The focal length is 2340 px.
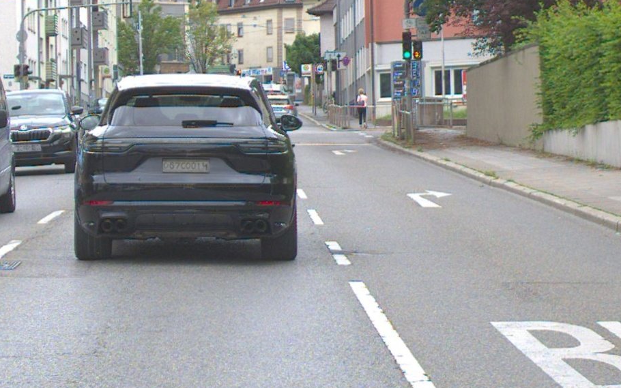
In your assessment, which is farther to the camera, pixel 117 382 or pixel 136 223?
pixel 136 223

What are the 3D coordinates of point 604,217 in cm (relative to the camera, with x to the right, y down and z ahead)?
(346, 28, 2766)

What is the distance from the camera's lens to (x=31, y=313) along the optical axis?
16.2 metres

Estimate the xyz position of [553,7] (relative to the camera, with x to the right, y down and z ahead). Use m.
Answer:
(5.54, -4.22, 53.25)

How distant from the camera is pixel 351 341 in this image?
14434mm

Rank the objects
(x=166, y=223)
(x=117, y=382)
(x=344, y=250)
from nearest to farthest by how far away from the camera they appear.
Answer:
(x=117, y=382) → (x=166, y=223) → (x=344, y=250)

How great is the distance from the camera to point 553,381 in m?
12.4

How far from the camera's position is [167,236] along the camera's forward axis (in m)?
19.6

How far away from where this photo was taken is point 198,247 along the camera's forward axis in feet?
65.9

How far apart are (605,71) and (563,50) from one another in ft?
17.6

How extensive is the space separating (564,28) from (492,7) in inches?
182

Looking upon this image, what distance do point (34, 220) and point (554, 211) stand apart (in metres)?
6.60

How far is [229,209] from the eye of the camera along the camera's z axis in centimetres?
1955

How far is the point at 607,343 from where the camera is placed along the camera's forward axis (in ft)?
47.2

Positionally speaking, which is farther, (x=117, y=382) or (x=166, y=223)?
(x=166, y=223)

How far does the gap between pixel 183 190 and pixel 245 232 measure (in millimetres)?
649

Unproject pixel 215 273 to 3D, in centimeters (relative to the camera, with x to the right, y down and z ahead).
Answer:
(-79, 66, 1955)

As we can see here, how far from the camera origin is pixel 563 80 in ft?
155

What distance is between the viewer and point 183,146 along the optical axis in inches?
768

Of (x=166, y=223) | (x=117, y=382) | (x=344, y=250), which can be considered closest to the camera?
(x=117, y=382)

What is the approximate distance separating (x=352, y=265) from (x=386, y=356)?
686 centimetres

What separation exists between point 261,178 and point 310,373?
275 inches
